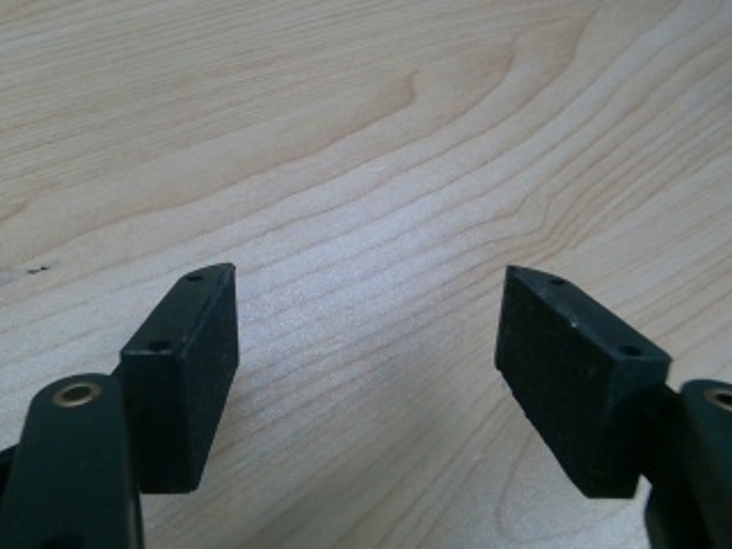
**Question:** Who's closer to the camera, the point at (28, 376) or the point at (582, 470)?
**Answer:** point at (582, 470)

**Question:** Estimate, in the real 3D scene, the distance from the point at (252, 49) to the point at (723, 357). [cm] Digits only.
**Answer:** 17.3

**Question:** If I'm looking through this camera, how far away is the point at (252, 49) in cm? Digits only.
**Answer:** 17.1

